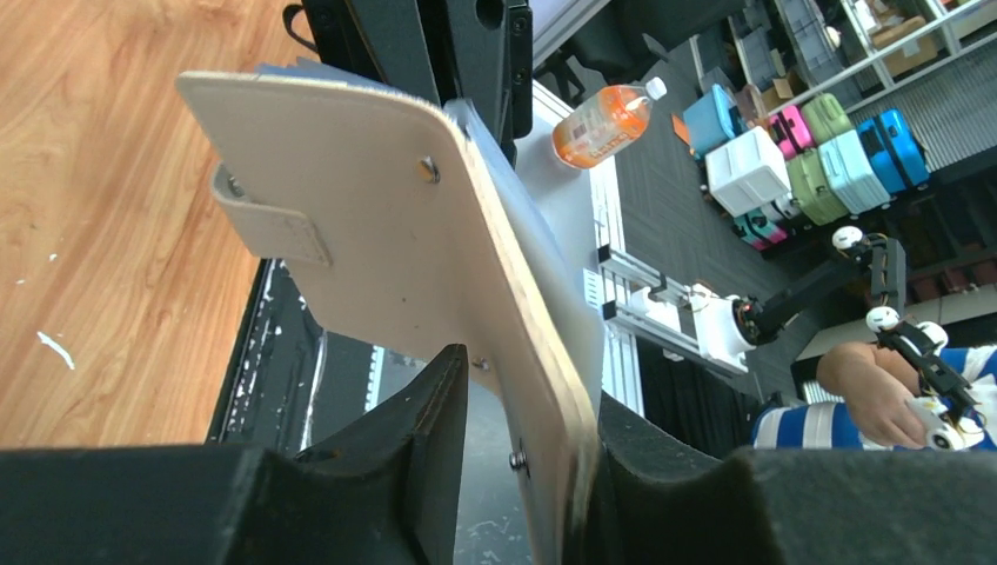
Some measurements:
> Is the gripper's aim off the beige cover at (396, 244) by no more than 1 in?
No
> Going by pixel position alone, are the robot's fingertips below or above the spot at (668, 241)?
Below
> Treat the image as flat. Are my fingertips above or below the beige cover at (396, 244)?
Below
